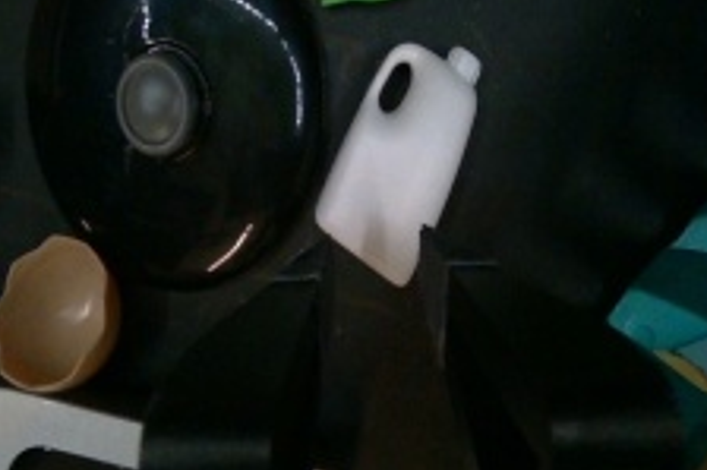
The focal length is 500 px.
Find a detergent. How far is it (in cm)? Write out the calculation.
Pixel: (399, 149)
Endpoints: (351, 130), (454, 179)
Size in pixels = sqrt((454 - 351)^2 + (179 - 130)^2) = 114 px
True size: about 4.0 cm
Depth = focal length * true size / size in pixels = 500 * 4.0 / 114 = 17.5 cm
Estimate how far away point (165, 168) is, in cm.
18.7
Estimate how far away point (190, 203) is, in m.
0.19
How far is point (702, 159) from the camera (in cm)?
20.0
